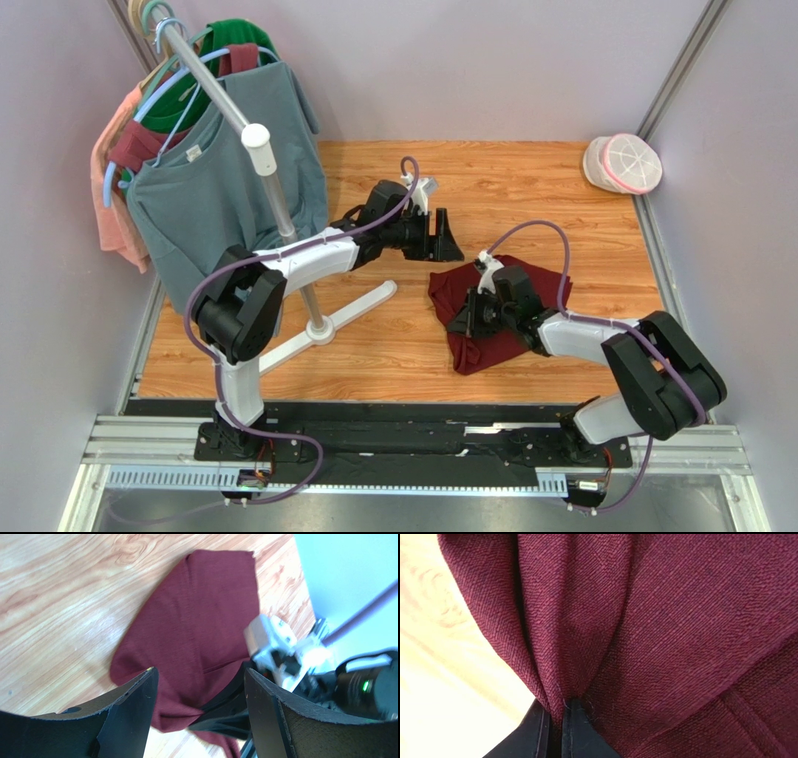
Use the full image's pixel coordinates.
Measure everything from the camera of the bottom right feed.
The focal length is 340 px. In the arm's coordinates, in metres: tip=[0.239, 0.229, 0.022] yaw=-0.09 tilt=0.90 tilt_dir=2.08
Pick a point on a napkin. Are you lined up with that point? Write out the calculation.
Napkin: at (739, 596)
Going straight down, the gripper lands at: (565, 702)
Error right in the image ≈ 0.069 m
Error up in the image ≈ 0.046 m
Image right, in the arm's axes = (cos(yaw), sin(yaw)) = (cos(-0.09), sin(-0.09)) = (0.996, -0.090)
Image up, in the arm's axes = (-sin(yaw), cos(yaw)) = (0.090, 0.996)
Move = error right × image right + error up × image up = 0.069 × (0.996, -0.090) + 0.046 × (0.090, 0.996) = (0.073, 0.040) m
New position = tip + move = (0.239, 0.229) + (0.073, 0.040) = (0.312, 0.269) m
Distance to move = √(0.073² + 0.040²) = 0.083 m
Lined up (within 0.02 m)? 0.083 ≥ 0.02, so no
